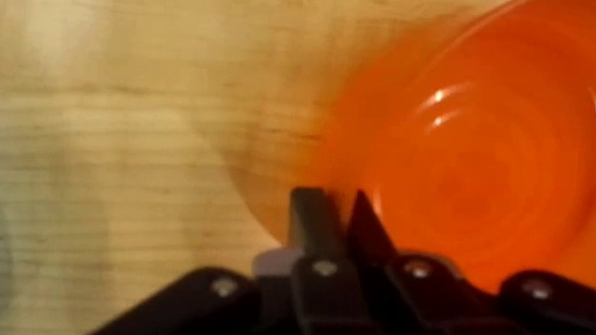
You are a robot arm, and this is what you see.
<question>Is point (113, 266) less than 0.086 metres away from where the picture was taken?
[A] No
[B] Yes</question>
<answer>[A] No</answer>
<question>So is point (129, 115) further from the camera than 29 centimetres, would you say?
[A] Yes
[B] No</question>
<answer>[B] No</answer>
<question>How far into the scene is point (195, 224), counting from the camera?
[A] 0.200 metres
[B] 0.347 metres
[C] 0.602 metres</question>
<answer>[A] 0.200 metres</answer>
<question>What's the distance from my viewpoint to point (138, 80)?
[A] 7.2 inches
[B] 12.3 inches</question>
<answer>[A] 7.2 inches</answer>
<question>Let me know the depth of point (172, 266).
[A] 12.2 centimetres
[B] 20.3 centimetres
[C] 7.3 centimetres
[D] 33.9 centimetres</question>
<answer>[B] 20.3 centimetres</answer>
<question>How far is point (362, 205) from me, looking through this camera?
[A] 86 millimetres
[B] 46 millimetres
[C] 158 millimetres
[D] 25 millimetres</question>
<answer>[C] 158 millimetres</answer>
